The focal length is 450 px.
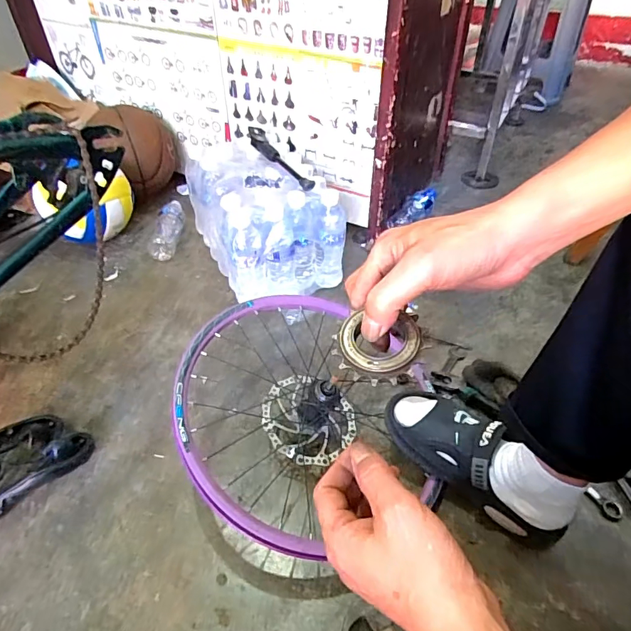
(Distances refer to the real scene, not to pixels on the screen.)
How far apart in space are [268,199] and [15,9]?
1.003m

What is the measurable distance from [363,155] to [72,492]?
852 mm

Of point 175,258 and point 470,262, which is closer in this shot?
point 470,262

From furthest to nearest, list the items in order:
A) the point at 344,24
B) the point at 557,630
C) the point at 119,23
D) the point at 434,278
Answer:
the point at 119,23, the point at 344,24, the point at 557,630, the point at 434,278

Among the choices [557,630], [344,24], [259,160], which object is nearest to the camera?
[557,630]

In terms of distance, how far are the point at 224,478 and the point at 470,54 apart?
2.101m

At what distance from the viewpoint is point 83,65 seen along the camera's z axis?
4.135ft

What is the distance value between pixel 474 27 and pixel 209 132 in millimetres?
1523

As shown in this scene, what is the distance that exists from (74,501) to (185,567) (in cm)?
19.8

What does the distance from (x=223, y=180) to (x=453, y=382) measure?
1.910 feet

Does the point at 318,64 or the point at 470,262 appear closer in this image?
the point at 470,262

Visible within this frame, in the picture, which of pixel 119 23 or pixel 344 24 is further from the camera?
pixel 119 23

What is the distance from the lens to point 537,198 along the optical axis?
289mm

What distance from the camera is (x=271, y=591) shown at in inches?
22.62

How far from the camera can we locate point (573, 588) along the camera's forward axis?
57.1 cm

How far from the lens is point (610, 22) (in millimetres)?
1969

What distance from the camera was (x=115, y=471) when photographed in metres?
0.692

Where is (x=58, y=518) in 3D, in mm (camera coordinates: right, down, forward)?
(-361, 286, 638)

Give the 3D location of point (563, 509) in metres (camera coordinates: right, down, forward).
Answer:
(0.307, 0.240, 0.561)

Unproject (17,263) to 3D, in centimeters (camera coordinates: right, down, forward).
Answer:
(-33.6, -5.9, 51.2)

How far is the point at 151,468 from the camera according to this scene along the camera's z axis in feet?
2.292

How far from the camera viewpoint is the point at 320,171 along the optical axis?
1.095 metres

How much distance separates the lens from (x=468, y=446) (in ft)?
1.963
